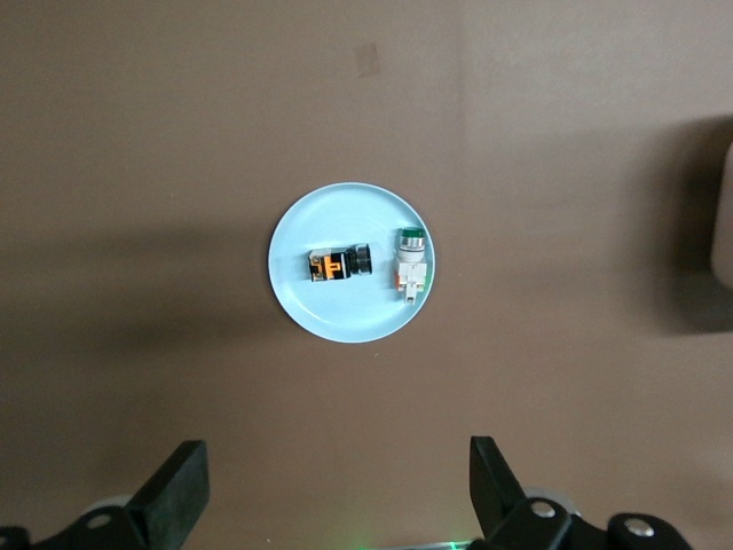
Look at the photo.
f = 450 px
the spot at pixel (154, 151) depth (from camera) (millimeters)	472
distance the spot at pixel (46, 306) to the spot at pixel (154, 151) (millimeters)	231
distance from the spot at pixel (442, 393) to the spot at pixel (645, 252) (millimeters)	294
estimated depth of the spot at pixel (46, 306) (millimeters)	519
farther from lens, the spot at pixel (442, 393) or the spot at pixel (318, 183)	spot at pixel (442, 393)
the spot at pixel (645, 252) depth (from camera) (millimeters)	516
